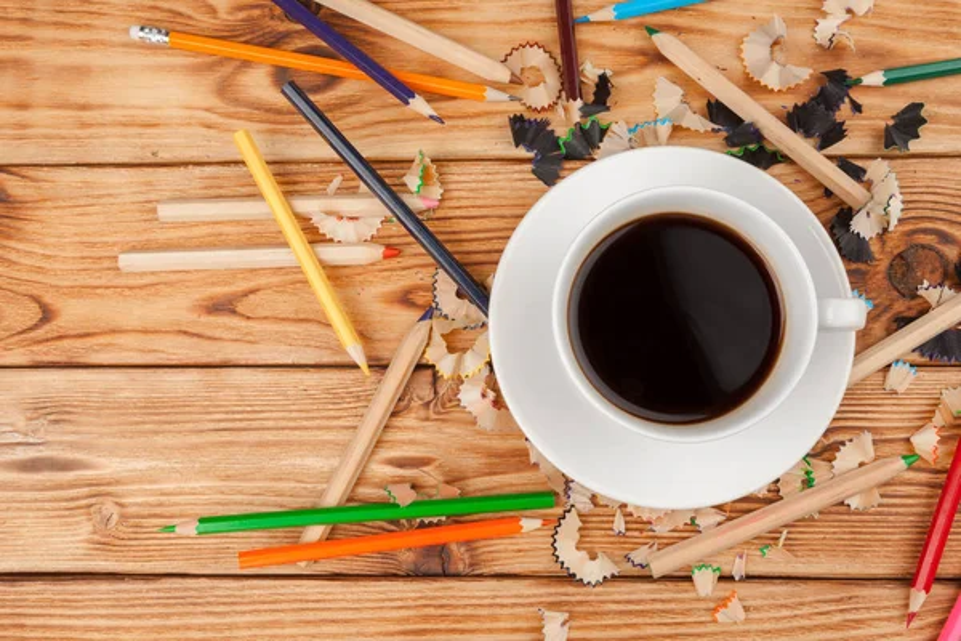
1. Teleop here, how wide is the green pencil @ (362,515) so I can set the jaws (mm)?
7mm.
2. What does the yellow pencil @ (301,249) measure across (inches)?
0.3in.
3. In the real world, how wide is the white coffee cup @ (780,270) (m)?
0.097m.
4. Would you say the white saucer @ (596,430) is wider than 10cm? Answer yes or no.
Yes.
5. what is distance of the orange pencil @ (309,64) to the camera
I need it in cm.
60.1cm.
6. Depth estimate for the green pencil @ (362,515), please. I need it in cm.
60.0cm.
